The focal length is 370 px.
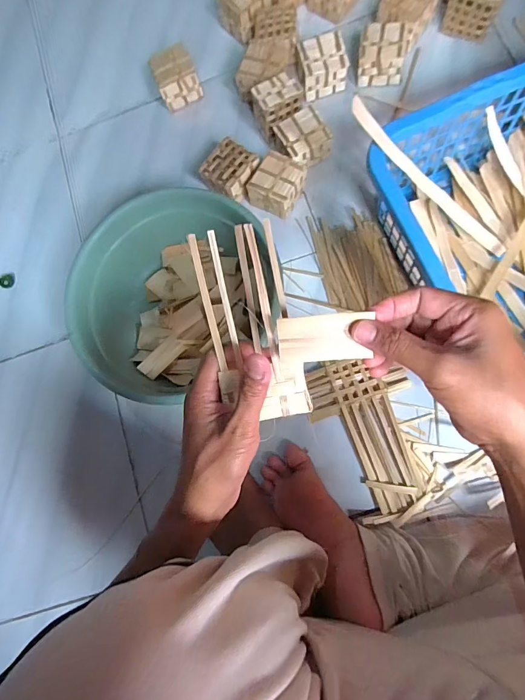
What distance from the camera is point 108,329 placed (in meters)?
0.573

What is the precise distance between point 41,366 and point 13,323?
95mm

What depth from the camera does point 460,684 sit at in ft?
1.036

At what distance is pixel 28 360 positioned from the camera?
0.624 metres

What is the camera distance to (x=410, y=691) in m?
0.286

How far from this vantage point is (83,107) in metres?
0.697

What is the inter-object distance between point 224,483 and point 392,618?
1.039ft

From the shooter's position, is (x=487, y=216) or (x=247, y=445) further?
(x=487, y=216)

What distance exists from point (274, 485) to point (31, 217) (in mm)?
626

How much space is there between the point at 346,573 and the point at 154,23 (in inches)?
39.64

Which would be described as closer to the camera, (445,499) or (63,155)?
(445,499)

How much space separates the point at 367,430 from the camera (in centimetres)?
54.1

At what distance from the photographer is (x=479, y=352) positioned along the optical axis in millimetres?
238

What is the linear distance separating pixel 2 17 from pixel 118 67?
27.5cm

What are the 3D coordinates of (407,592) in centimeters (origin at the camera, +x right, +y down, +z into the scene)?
(17.3, 29.1, 44.4)

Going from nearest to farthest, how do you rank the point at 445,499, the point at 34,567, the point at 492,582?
the point at 492,582 → the point at 445,499 → the point at 34,567

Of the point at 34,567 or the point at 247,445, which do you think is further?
the point at 34,567

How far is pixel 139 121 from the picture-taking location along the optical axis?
67.7 centimetres

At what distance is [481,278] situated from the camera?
0.543m

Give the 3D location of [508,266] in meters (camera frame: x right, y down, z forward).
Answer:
(0.344, -0.117, 0.519)

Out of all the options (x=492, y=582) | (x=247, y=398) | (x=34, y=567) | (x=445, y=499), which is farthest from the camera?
(x=34, y=567)

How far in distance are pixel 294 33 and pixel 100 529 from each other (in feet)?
2.828

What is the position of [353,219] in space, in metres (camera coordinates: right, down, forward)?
(0.146, -0.208, 0.593)
